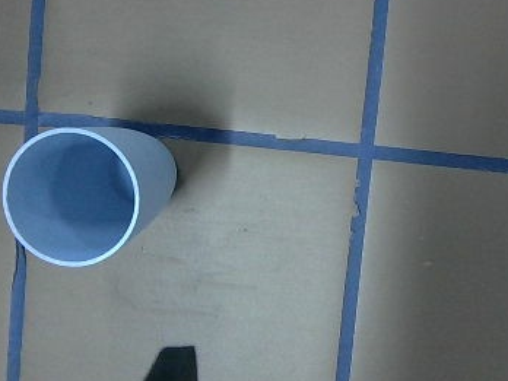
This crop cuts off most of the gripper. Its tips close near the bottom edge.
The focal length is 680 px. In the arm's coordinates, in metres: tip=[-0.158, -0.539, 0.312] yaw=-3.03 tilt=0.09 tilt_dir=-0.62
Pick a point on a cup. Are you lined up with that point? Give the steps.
Cup: at (83, 190)
Where the gripper would land: (393, 182)
Error right in the image ≈ -0.208 m
Error up in the image ≈ -0.002 m
Image right, in the arm's axes = (cos(yaw), sin(yaw)) = (cos(-3.03), sin(-3.03)) = (-0.994, -0.111)
Image up, in the arm's axes = (-sin(yaw), cos(yaw)) = (0.111, -0.994)
Move = error right * image right + error up * image up = -0.208 * (-0.994, -0.111) + (-0.002) * (0.111, -0.994) = (0.207, 0.025) m
Goal = tip + move = (-0.158, -0.539) + (0.207, 0.025) = (0.049, -0.514) m
Length of the move = sqrt(0.207^2 + 0.025^2) = 0.209 m
Lined up (within 0.02 m)? 0.209 >= 0.02, so no
